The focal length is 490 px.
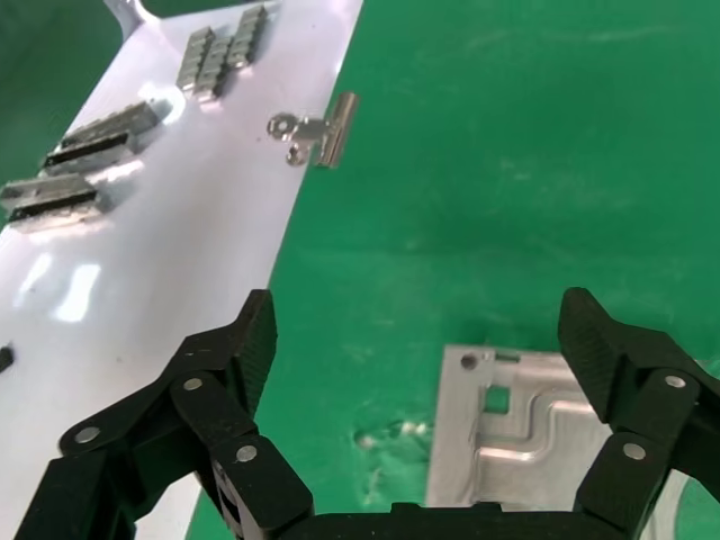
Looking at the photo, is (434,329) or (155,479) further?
(434,329)

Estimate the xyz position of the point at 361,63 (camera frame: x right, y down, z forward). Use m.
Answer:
(0.002, -0.160, 0.381)

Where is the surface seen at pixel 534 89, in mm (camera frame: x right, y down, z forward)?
(115, -118, 316)

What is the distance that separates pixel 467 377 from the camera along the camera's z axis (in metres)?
0.23

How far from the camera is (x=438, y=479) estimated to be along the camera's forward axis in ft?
0.67

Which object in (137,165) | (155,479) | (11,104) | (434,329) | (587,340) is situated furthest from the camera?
(11,104)

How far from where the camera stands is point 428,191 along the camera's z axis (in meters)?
0.30

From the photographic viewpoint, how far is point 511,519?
0.07 meters

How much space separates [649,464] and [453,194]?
22.2 cm

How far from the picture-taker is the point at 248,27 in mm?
612

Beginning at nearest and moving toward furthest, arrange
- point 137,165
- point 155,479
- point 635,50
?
point 155,479
point 635,50
point 137,165

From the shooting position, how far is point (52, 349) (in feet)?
1.43

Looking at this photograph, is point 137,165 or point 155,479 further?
point 137,165

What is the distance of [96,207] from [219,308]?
0.21 meters

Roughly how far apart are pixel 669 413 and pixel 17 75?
2.20 m

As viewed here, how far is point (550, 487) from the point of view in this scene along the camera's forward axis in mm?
191

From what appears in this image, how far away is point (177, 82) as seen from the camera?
1.951 ft

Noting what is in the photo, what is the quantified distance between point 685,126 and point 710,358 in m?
0.14

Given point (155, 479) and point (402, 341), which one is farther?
point (402, 341)

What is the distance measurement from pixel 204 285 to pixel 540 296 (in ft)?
0.95

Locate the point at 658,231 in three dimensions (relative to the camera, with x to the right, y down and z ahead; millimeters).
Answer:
(151, -20, 239)

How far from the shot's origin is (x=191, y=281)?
1.414 ft

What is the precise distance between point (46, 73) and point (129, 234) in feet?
5.71
